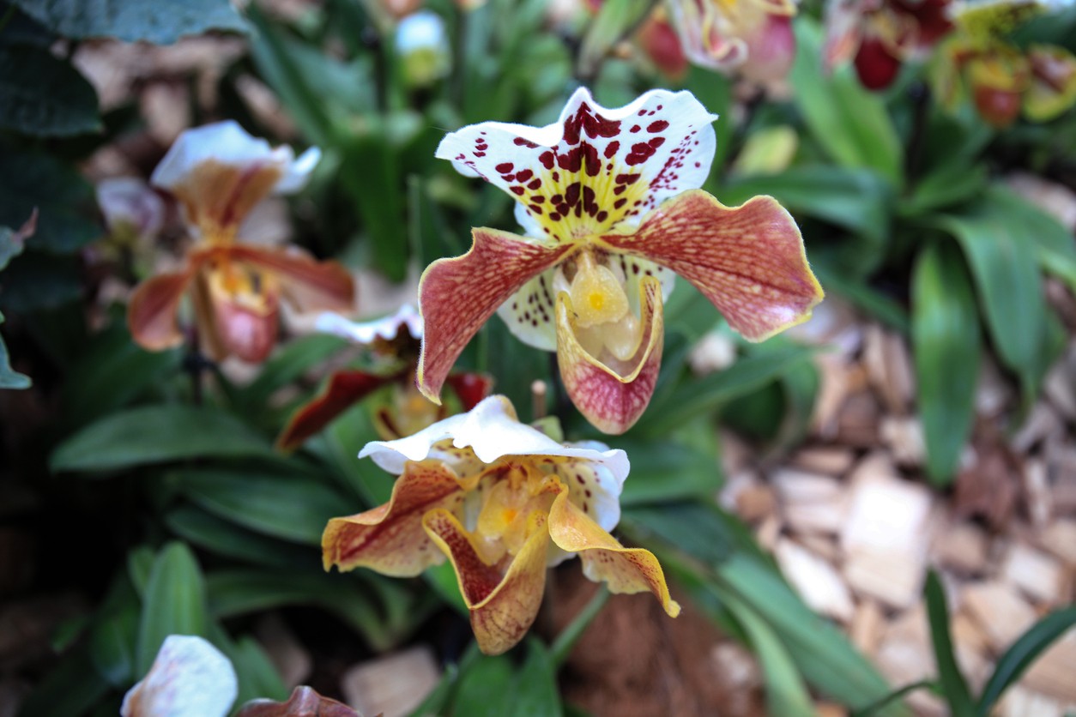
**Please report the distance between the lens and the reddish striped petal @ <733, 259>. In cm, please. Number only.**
27.9

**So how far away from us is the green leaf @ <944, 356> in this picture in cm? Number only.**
54.5

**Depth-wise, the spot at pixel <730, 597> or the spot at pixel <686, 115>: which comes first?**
spot at pixel <686, 115>

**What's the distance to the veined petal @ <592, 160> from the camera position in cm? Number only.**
27.8

